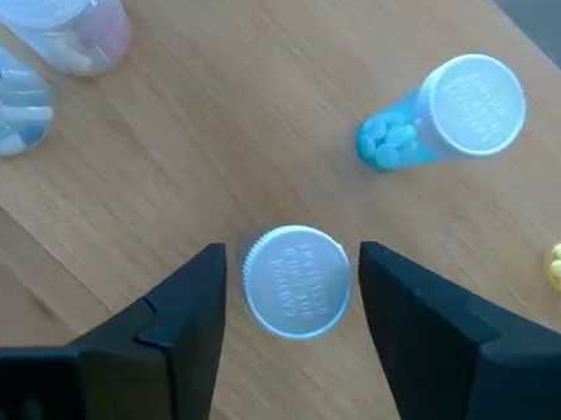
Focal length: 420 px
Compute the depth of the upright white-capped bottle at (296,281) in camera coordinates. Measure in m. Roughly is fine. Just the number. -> 0.10
